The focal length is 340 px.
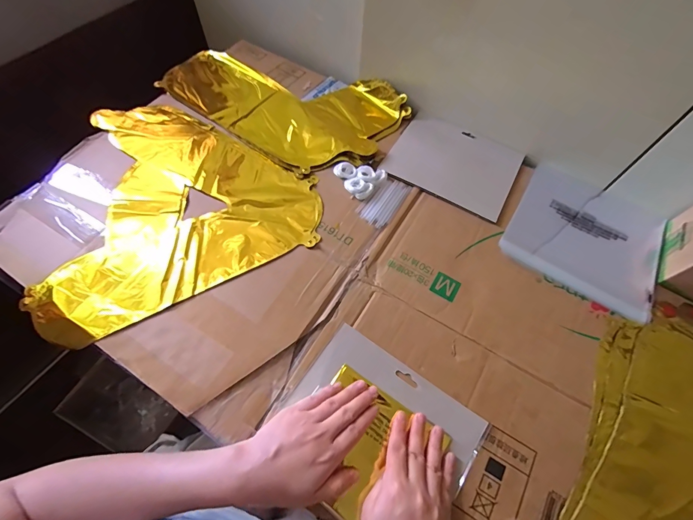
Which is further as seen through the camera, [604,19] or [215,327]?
[604,19]

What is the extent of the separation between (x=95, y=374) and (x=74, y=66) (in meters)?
0.690

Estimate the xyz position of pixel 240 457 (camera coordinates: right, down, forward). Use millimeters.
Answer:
(-99, 184, 320)

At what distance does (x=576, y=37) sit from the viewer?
22.64 inches

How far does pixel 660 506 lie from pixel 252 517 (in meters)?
0.462

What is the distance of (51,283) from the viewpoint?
1.413 feet

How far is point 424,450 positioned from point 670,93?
25.76 inches

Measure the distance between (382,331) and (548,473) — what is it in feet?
0.738

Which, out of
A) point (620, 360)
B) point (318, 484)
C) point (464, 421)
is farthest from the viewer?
point (620, 360)

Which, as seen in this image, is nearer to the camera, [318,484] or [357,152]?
[318,484]

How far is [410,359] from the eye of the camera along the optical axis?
41.1 cm

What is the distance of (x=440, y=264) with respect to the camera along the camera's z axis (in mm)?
473

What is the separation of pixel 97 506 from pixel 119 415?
69.5 centimetres

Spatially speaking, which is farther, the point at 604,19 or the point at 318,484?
the point at 604,19

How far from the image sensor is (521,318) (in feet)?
1.438

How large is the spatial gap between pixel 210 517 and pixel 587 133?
0.842 m

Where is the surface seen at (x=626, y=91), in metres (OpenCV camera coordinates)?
(0.467, -0.282, 0.575)

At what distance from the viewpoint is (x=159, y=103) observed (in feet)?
1.977

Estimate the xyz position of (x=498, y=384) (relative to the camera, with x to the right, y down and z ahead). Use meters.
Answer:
(0.176, 0.145, 0.399)

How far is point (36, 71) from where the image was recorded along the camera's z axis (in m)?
0.707

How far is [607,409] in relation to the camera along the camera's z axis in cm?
38.9

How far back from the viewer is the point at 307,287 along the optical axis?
0.446m

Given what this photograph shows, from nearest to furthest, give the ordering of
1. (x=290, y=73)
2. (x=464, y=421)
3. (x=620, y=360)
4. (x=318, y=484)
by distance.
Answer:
(x=318, y=484) < (x=464, y=421) < (x=620, y=360) < (x=290, y=73)
